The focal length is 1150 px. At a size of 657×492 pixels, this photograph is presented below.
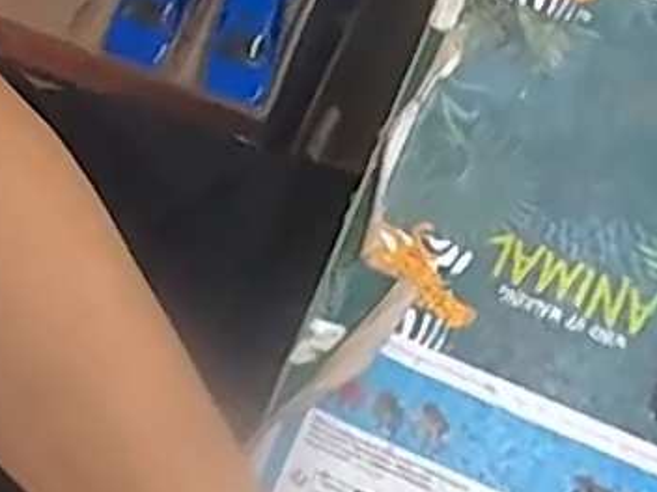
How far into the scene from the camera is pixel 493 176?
415 mm

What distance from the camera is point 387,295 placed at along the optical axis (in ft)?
1.285

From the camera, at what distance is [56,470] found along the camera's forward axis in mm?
323

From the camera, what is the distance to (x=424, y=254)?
402 millimetres

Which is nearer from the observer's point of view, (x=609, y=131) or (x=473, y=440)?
(x=473, y=440)

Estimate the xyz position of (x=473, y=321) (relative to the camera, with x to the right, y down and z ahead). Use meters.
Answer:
(0.049, 0.025, 0.395)

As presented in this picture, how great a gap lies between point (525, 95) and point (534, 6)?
3.9 cm

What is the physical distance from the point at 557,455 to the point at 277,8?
55.4 cm

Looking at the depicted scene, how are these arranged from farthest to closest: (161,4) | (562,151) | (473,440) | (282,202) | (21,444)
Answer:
(161,4), (282,202), (562,151), (473,440), (21,444)

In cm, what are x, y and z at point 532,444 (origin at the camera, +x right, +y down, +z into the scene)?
(6.6, 6.4, 38.2)

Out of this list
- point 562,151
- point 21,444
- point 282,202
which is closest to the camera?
point 21,444

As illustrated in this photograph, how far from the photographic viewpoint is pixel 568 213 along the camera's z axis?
0.413 m

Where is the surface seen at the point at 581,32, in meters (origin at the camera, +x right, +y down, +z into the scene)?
(0.095, -0.081, 0.438)

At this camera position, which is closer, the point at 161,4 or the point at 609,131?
the point at 609,131

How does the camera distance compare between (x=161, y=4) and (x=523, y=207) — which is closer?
(x=523, y=207)

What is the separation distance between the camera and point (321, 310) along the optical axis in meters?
0.396

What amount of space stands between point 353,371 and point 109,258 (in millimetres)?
90

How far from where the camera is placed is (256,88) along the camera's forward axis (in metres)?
0.850

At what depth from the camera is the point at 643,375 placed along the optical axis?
39.6cm

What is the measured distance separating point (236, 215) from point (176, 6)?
338 millimetres

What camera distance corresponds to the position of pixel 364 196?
0.405m

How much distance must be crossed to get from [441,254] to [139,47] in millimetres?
504

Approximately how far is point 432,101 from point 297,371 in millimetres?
112
